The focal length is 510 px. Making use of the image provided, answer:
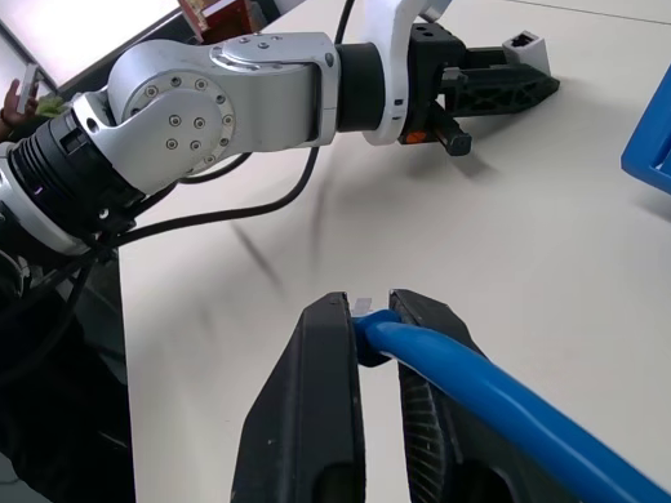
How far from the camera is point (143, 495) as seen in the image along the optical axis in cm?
25.1

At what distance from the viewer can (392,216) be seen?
0.32 meters

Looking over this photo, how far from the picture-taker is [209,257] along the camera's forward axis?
0.37 meters

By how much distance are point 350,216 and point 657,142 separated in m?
0.17

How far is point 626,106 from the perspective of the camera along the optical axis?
293 millimetres

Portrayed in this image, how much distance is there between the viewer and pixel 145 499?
0.816 ft

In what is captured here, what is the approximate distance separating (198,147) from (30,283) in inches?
4.79

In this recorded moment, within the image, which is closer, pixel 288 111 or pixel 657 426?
pixel 657 426

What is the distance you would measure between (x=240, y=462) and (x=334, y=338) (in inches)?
0.85

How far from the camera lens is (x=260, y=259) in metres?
0.34

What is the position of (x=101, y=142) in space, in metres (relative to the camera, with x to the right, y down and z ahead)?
(-0.113, -0.053, 0.244)

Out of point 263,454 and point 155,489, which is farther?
point 155,489

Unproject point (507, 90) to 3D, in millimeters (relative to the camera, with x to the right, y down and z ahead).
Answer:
(103, -96, 310)

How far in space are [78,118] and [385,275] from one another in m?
0.18

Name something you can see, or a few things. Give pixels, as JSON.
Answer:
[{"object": "blue cable", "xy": [518, 410]}]

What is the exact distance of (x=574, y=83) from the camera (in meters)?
0.33

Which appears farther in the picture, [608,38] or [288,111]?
[608,38]

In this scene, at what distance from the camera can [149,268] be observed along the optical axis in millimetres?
390
